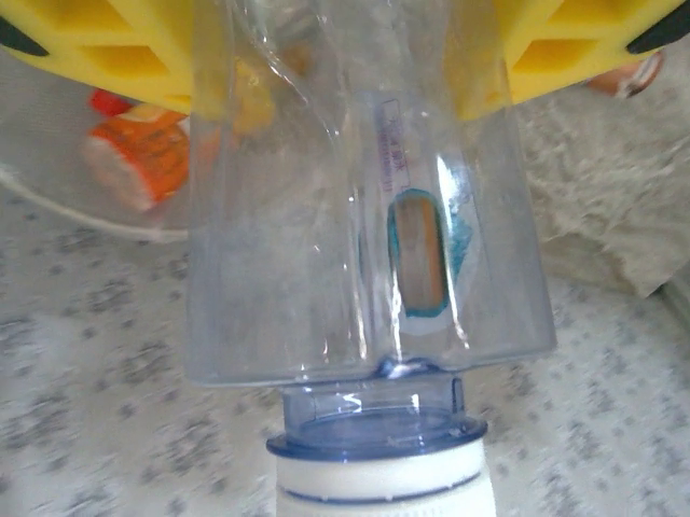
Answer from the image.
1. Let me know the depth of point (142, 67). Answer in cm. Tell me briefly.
Roughly 7.1 cm from the viewpoint.
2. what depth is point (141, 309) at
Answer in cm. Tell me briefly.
It's about 41.3 cm away.
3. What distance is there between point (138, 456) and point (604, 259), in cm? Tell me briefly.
Straight line: 69.1 cm.
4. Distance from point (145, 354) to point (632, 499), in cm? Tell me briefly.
About 50.5 cm apart.
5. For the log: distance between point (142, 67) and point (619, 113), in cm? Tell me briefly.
Estimated: 59.9 cm.
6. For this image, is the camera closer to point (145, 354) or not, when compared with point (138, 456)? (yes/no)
No
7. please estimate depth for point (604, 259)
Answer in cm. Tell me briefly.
The camera is 67.1 cm from point (604, 259).
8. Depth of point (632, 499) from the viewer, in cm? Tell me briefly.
Roughly 42.9 cm from the viewpoint.
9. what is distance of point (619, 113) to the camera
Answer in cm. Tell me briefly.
Roughly 51.5 cm.
